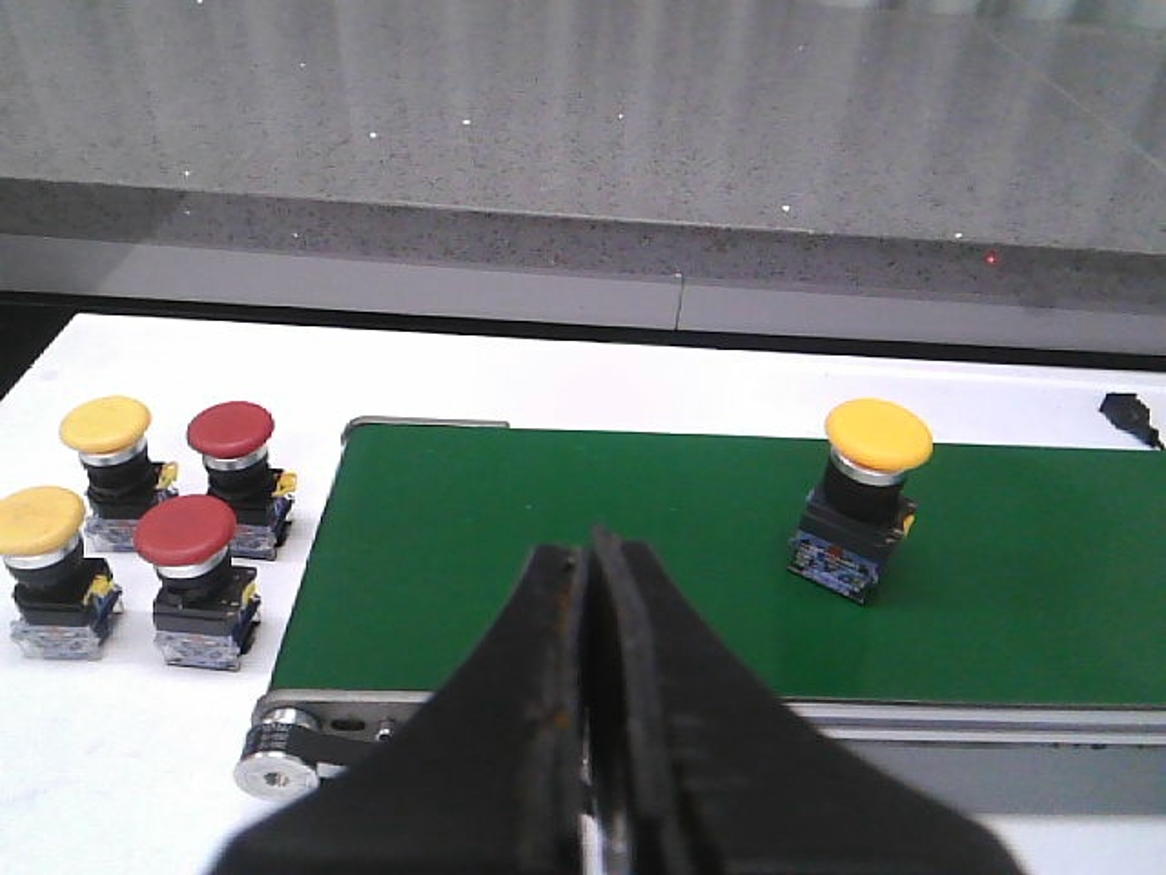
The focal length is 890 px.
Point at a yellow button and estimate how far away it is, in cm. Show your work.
Location: (880, 436)
Edges: (828, 435), (930, 435)
Apparent size = 930 − 828 = 102 px
Actual size ≈ 3.7 cm
Distance from the camera = focal length × actual size / apparent size = 890 × 3.7 / 102 = 32.3 cm
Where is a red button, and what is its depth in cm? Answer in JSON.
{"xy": [232, 429], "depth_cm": 41.4}
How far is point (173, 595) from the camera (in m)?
0.37
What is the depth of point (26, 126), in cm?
63.1
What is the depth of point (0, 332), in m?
0.62
